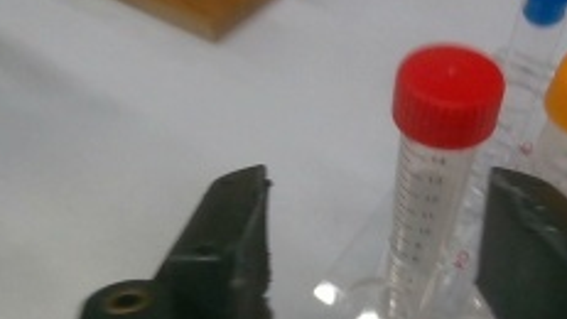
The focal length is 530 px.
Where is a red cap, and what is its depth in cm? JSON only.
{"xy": [447, 92], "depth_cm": 9.7}
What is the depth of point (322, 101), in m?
0.28
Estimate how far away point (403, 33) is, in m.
0.32
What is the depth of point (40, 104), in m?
0.28
